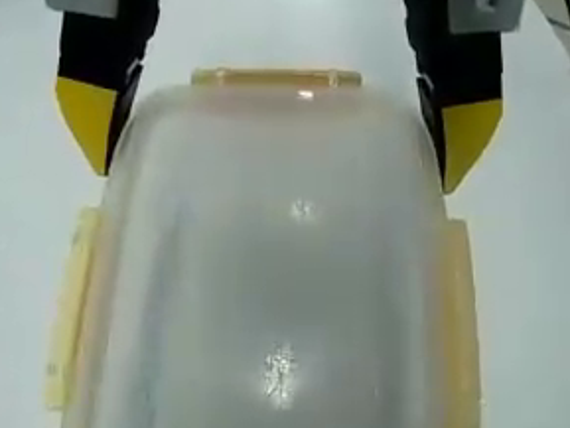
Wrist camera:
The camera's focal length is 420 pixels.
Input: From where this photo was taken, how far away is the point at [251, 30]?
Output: 0.271 m.
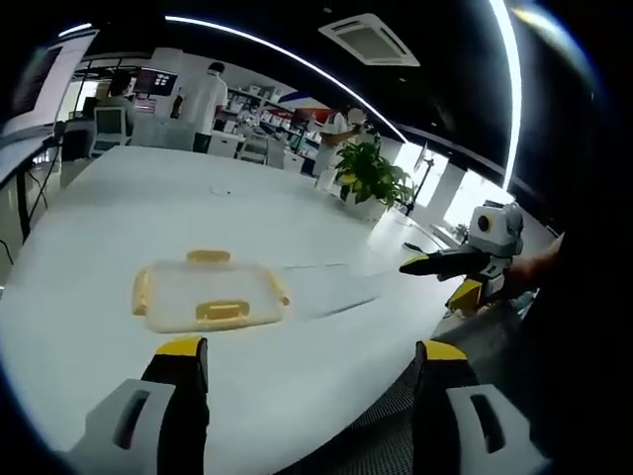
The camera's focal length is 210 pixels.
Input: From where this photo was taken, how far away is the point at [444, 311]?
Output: 0.461 m.
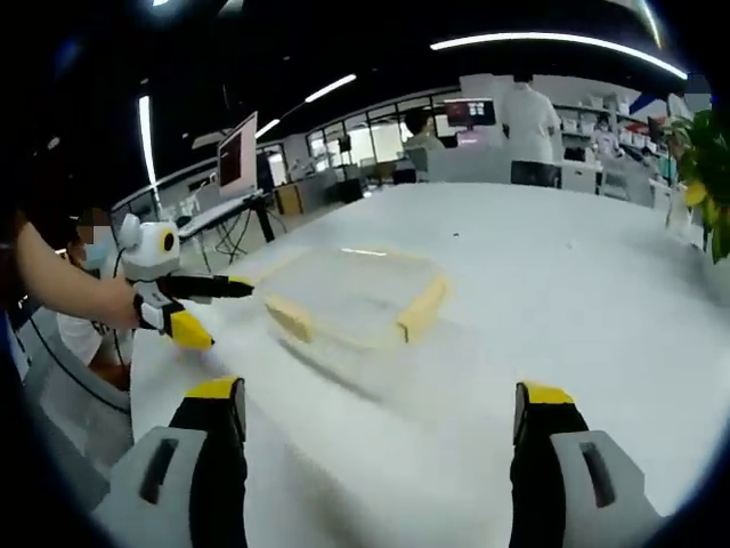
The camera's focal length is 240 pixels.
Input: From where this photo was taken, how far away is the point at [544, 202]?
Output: 0.530 m.
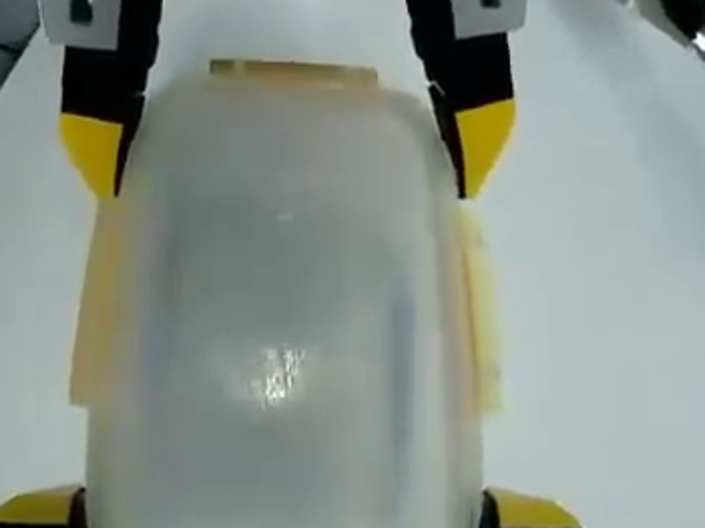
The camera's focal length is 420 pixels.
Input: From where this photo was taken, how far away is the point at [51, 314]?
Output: 0.158 m.
